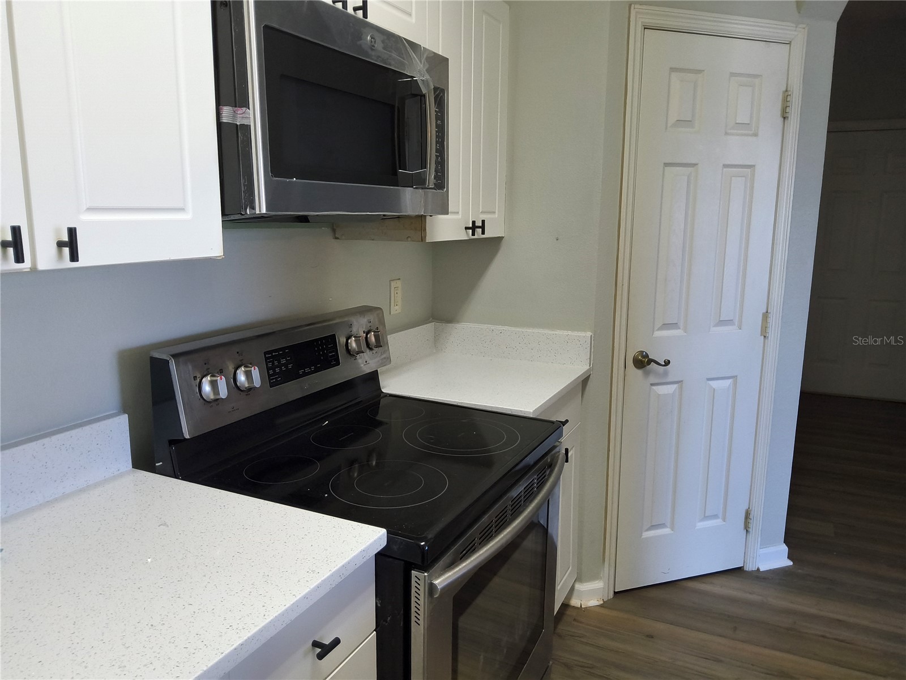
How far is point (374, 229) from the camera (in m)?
1.872
